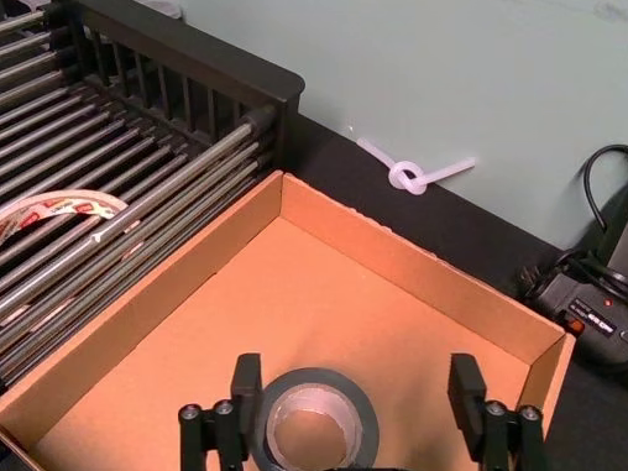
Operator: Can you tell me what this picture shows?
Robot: A gripper hovers over an open box holding a roll of grey tape, with a rack of metal bars to the left and a knotted pale pink strip and a black device with cables on the dark surface behind.
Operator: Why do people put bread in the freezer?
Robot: Freezing keeps bread from going mouldy, so it lasts much longer.
Operator: Please give distance of the spot at (x=377, y=387) from the spot at (x=325, y=87). Report lengths in centimeters.
Robot: About 24.5 cm.
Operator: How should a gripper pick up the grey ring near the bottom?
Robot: Grip its outer edges from both sides
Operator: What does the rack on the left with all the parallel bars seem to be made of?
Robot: Shiny metal rods and black plastic
